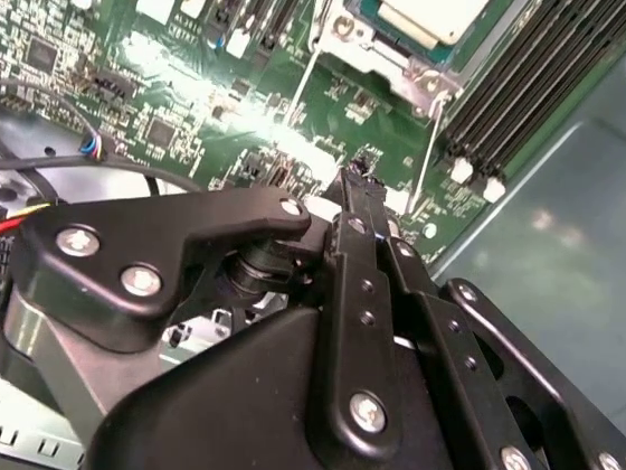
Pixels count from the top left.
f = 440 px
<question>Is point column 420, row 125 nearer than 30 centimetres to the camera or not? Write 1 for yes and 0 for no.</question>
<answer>1</answer>
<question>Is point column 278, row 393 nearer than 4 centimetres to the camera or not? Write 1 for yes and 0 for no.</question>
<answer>0</answer>
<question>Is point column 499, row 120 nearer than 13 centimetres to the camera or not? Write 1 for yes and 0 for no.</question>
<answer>0</answer>
